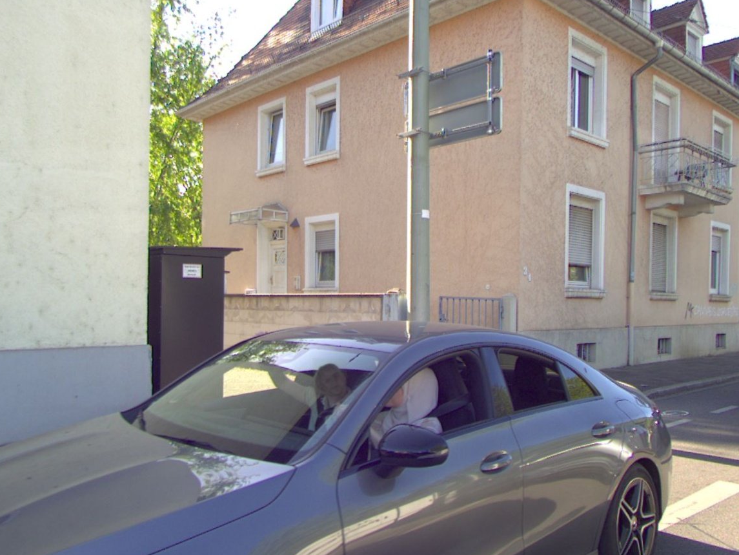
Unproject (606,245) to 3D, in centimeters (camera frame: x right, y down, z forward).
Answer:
(522, -67, 1489)

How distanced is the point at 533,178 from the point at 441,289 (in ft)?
9.21

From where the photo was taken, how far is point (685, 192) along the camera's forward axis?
52.7 feet

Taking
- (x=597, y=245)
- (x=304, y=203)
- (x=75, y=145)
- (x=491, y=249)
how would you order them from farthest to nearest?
(x=304, y=203) > (x=597, y=245) > (x=491, y=249) > (x=75, y=145)

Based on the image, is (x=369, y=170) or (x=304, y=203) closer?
(x=369, y=170)

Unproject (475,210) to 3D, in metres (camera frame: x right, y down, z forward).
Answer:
(2.10, -1.27, 13.21)

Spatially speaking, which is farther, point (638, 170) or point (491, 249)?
point (638, 170)

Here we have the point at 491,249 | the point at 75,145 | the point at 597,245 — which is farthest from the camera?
the point at 597,245

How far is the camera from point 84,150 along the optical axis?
6551 millimetres

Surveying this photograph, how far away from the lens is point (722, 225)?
20.7 metres

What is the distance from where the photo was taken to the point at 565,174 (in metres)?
13.6

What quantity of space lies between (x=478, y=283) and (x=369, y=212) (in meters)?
3.44

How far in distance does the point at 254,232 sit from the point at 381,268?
208 inches

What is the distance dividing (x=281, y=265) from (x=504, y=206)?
7.54 m

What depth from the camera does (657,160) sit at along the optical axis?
16.7 m

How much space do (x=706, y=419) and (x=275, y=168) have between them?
1222 cm

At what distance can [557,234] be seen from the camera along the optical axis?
44.0 feet

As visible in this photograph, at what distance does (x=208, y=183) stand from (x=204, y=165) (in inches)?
26.6

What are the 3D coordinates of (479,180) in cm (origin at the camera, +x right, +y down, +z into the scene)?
(216, -185, 1316)

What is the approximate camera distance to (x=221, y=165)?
65.3ft

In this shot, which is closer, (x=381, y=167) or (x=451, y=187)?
(x=451, y=187)

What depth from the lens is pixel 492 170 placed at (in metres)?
13.0

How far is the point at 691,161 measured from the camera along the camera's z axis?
1573cm
